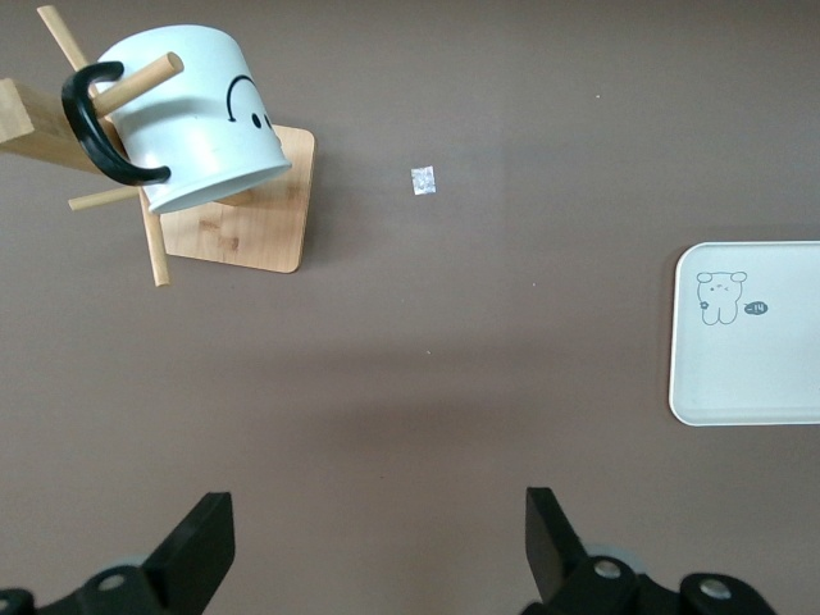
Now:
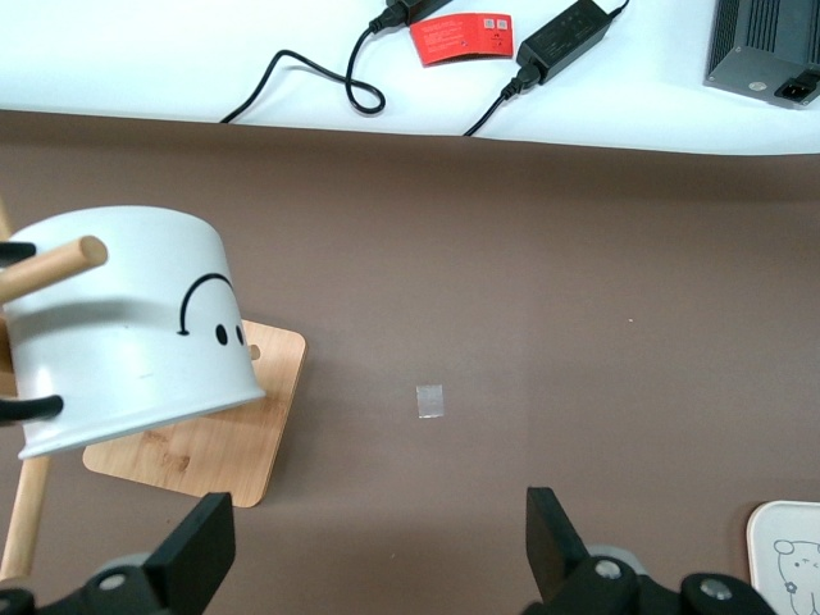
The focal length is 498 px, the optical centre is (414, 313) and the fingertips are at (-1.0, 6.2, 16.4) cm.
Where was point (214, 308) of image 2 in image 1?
[248, 101]
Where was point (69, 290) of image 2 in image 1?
[155, 94]
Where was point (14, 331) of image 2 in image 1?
[123, 127]
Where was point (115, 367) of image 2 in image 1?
[195, 144]
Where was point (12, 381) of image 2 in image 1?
[129, 161]
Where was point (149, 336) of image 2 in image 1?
[211, 122]
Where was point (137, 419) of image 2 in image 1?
[215, 179]
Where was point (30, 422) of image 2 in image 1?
[152, 183]
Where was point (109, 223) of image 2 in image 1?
[165, 42]
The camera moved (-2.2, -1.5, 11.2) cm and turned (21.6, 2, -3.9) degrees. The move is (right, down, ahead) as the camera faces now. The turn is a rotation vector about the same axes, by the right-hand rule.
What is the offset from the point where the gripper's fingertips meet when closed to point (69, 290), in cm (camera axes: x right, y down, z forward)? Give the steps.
Same point in image 1: (155, 94)
Lens distortion: small
Without the rotation = (155, 94) rotated by (-21.6, -2, 3.9) degrees = (166, 276)
Shift in x = 166 - 69 = 97 px
Pixels from centre = 166 - 414 = -248 px
Depth = (focal length * move right - pixels from centre * move ahead) / shift = (498 * (-2.2) - (-248) * 11.2) / 97 = (-1095.6 - (-2777.6)) / 97 = 1682 / 97 = 17.3 cm
Right of the camera = (x - centre x) * depth / focal length = (69 - 414) * 17.3 / 498 = -12.0 cm
Down from the camera = (y - centre y) * depth / focal length = (290 - 313) * 17.3 / 498 = -0.8 cm
From the fingertips = (right, down, depth) - fingertips = (-12.0, -0.8, 17.3) - (-1.0, 6.2, 16.4) = (-11.0, -7.0, 0.9) cm
Between the fingers? no
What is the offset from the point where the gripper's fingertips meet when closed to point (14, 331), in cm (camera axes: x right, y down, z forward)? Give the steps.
Same point in image 1: (123, 127)
Lens distortion: small
Without the rotation = (123, 127) rotated by (-21.6, -2, 3.9) degrees = (127, 302)
Shift in x = 127 - 14 = 113 px
Pixels from centre = 127 - 414 = -287 px
Depth = (focal length * move right - pixels from centre * move ahead) / shift = (498 * (-2.2) - (-287) * 11.2) / 113 = (-1095.6 - (-3214.4)) / 113 = 2118.8 / 113 = 18.8 cm
Right of the camera ~ -15.3 cm
Down from the camera ~ 0.7 cm
From the fingertips = (right, down, depth) - fingertips = (-15.3, 0.7, 18.8) - (-1.0, 6.2, 16.4) = (-14.3, -5.5, 2.4) cm
Between the fingers? no
